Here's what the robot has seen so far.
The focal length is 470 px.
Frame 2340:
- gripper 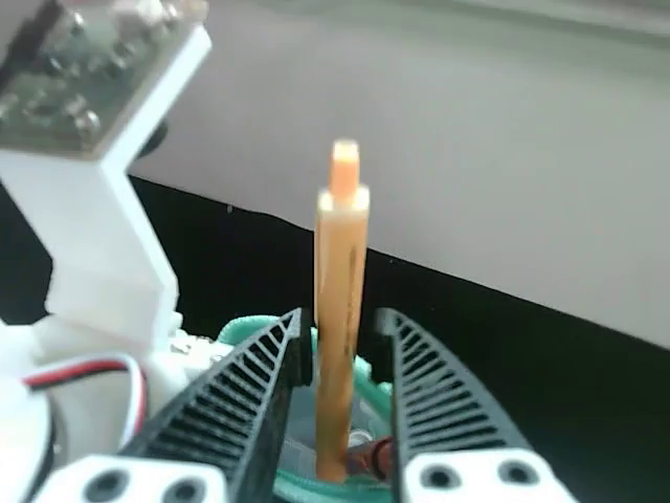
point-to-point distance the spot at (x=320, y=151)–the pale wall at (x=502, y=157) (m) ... 0.16
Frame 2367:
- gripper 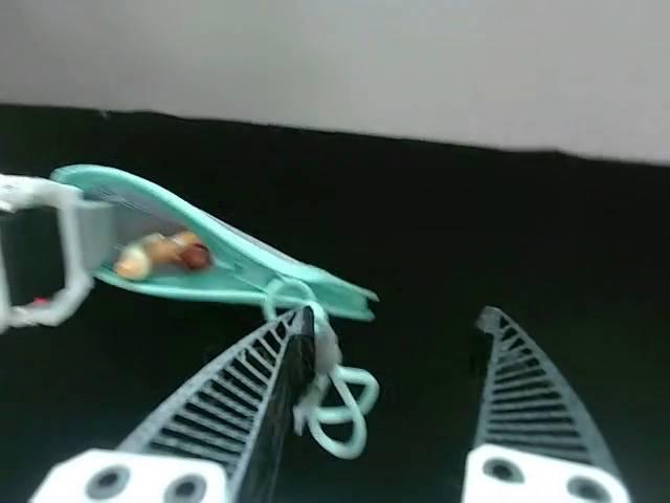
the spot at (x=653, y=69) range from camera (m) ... 0.37
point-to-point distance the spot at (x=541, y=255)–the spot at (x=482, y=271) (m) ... 0.05
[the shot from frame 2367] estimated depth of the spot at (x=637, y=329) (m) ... 0.36
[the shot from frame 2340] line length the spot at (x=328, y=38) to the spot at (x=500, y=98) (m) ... 0.13
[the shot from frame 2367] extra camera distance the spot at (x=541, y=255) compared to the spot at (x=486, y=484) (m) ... 0.33
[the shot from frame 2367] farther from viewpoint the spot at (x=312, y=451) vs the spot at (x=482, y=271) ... spot at (x=482, y=271)
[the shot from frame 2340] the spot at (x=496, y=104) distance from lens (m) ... 0.31
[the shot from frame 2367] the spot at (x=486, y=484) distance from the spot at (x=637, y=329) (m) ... 0.35
